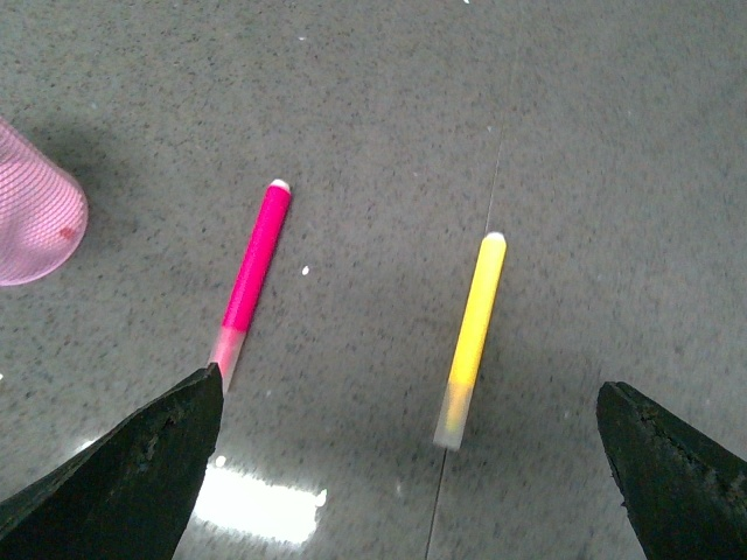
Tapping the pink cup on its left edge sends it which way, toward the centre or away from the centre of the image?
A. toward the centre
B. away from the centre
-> A
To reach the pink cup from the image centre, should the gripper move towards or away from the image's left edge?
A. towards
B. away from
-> A
